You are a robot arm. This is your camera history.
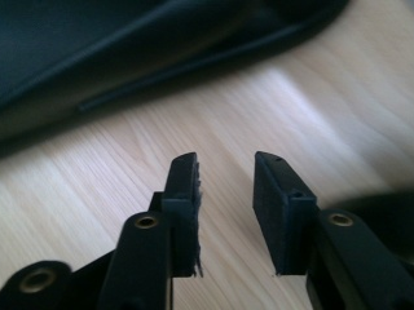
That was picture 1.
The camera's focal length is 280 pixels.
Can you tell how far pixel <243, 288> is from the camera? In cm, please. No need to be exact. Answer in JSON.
{"answer_cm": 15}

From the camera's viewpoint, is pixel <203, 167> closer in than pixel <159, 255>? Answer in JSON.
{"answer": false}

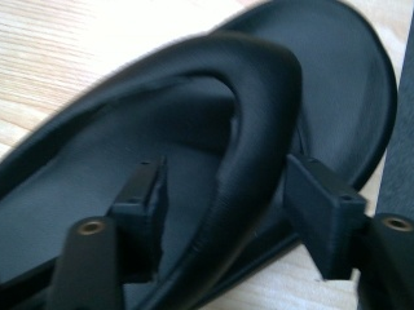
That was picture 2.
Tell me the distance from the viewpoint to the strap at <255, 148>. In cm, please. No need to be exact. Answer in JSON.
{"answer_cm": 9}

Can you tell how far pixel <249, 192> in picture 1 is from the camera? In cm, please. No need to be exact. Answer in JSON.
{"answer_cm": 15}

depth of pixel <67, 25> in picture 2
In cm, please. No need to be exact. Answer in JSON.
{"answer_cm": 17}

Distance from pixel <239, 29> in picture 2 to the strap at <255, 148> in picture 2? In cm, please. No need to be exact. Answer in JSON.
{"answer_cm": 10}

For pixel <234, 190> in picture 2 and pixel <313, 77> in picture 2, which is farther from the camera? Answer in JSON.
{"answer": "pixel <313, 77> in picture 2"}

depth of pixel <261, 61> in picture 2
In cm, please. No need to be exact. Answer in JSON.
{"answer_cm": 9}

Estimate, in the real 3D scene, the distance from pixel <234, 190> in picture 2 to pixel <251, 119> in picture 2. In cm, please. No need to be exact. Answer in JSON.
{"answer_cm": 2}

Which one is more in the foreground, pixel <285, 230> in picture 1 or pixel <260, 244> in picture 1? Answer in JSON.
{"answer": "pixel <285, 230> in picture 1"}

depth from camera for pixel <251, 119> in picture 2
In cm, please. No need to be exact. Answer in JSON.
{"answer_cm": 9}

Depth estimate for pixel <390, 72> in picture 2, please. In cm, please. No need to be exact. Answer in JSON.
{"answer_cm": 14}

